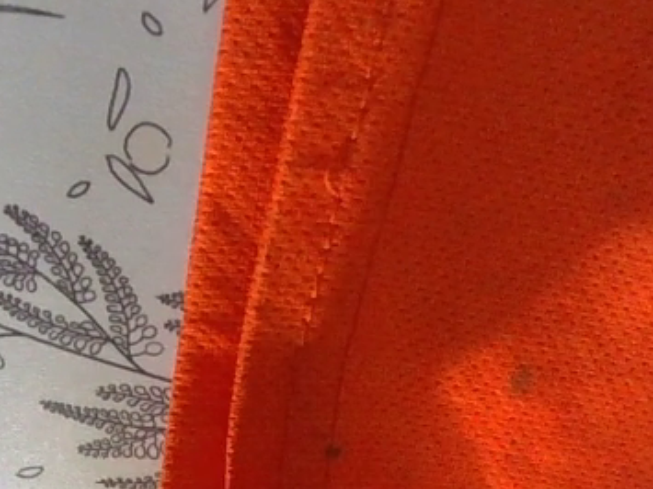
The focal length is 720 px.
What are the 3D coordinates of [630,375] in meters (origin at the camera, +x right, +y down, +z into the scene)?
(0.039, 0.017, 0.098)

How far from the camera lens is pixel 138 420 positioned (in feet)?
0.307

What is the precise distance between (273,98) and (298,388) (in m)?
0.036

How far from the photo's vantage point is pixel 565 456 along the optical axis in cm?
10.0

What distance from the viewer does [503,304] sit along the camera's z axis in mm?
93

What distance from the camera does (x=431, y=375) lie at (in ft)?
0.309

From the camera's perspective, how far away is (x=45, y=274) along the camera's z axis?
8.7cm

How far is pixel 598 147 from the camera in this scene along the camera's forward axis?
3.51 inches

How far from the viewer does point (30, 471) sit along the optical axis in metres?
0.094

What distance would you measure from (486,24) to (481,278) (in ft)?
0.097

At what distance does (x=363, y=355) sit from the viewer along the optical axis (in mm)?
92

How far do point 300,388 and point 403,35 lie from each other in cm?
4.4

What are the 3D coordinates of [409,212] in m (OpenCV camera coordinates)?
(0.010, -0.004, 0.088)

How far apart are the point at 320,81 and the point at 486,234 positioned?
2.8cm

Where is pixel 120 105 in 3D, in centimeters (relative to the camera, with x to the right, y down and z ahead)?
(-2.4, -1.6, 8.2)

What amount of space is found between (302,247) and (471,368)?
2.8cm

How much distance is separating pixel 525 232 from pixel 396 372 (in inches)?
0.92

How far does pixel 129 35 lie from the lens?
0.080 m
